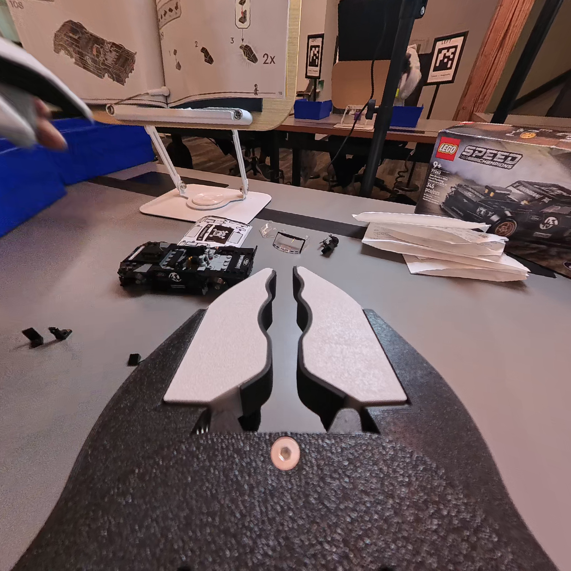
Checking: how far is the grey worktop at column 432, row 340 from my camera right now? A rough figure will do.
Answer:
241 mm
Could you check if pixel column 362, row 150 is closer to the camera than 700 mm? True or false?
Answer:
False
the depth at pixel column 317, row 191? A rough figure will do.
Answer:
562 mm
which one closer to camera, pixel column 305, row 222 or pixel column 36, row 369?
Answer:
Pixel column 36, row 369
